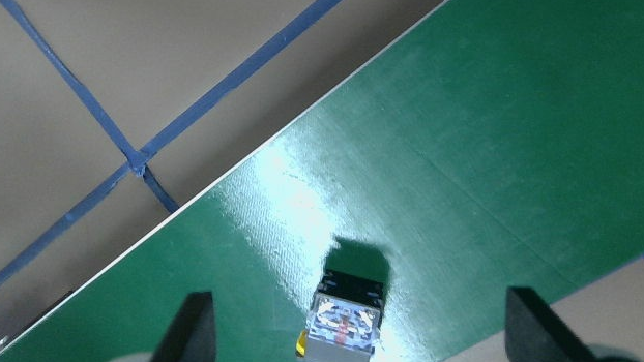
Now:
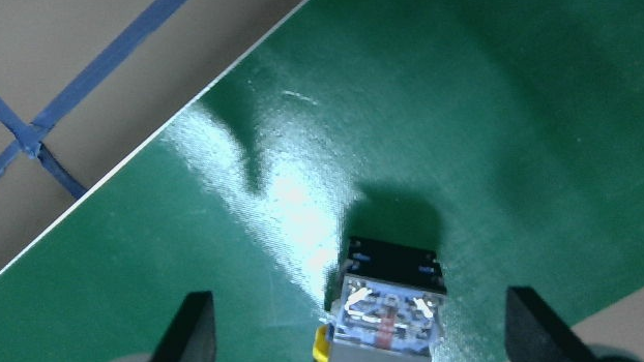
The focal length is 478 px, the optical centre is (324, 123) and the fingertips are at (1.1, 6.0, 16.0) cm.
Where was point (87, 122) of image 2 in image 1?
[180, 152]
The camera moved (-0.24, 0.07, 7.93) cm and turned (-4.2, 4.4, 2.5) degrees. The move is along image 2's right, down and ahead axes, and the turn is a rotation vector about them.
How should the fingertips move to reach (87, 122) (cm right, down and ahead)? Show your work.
Same point in image 1: (180, 152)
Lens distortion: small
Without the rotation = (180, 152) rotated by (4.2, -4.4, -2.5) degrees = (140, 124)
Shift in x = 140 - 87 = 53 px
Pixels from centre = 140 - 324 = -184 px
Depth = (focal length * move right - pixels from centre * move ahead) / shift = (478 * (-0.24) - (-184) * 7.93) / 53 = (-114.72 - (-1459.12)) / 53 = 1344.4 / 53 = 25.4 cm
Right of the camera = (x - centre x) * depth / focal length = (87 - 324) * 25.4 / 478 = -12.6 cm
Down from the camera = (y - centre y) * depth / focal length = (122 - 123) * 25.4 / 478 = -0.1 cm
From the fingertips = (right, down, depth) - fingertips = (-12.6, -0.1, 25.4) - (1.1, 6.0, 16.0) = (-13.7, -6.1, 9.4) cm
Would closing now pinch that exact spot? no
